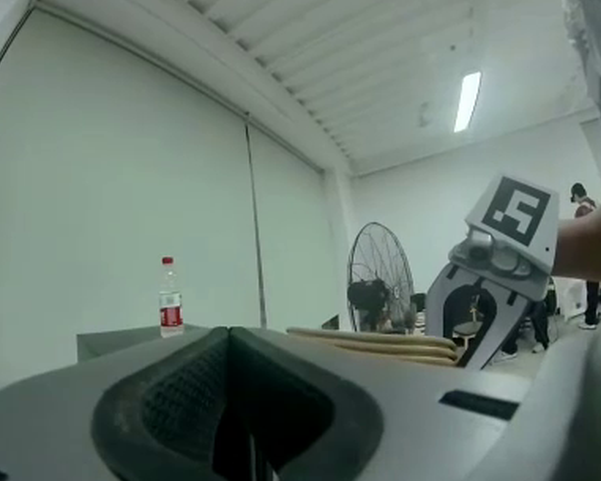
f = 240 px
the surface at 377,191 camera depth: 3.931 meters.
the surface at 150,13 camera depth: 0.773 meters.
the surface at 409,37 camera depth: 1.606 meters.
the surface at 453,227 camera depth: 3.492 meters.
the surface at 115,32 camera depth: 0.768 meters.
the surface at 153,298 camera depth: 0.953 meters.
